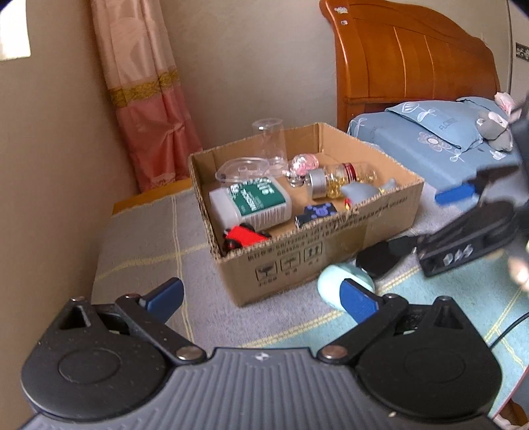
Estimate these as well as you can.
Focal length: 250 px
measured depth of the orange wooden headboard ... 0.848 m
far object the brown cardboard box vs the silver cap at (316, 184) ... The silver cap
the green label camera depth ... 0.281 m
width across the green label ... 0.054 m
